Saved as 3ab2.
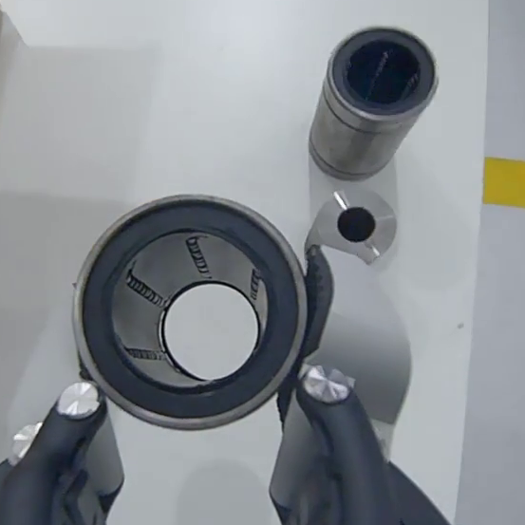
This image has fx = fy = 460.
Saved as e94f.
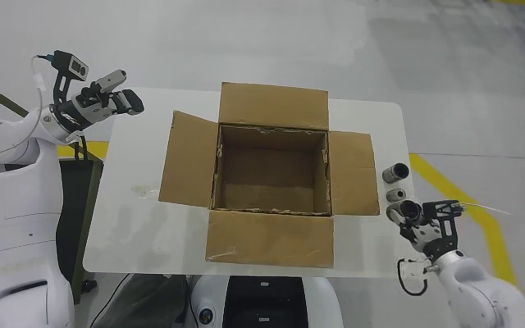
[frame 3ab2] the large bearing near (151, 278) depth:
115 millimetres
